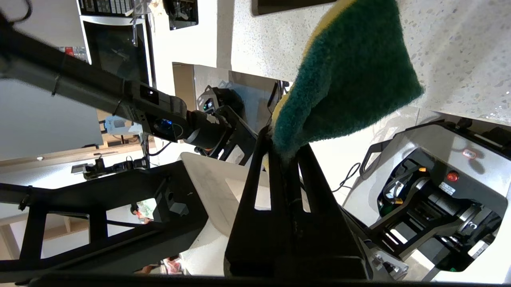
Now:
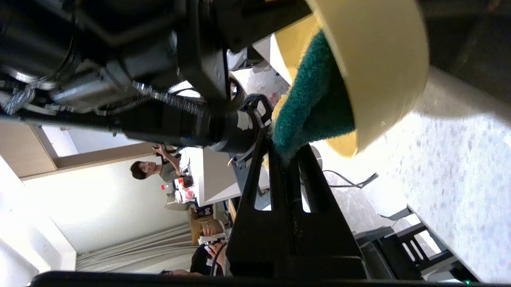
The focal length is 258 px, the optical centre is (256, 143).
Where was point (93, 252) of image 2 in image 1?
out of view
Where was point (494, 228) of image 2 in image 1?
hidden
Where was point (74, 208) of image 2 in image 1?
out of view
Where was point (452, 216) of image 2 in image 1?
hidden
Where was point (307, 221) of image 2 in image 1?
on the gripper
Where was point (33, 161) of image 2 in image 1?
out of view
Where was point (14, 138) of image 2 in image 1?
out of view
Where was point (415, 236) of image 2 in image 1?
[387, 229]
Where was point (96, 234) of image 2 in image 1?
out of view
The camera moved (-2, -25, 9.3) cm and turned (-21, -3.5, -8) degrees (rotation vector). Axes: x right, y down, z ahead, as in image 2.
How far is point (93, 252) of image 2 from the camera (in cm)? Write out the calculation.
Same point in image 1: out of view, so can't triangulate
Estimated depth ≈ 403.2 cm
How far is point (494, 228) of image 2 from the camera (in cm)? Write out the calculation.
Same point in image 1: hidden, so can't triangulate
Estimated depth ≈ 16.6 cm
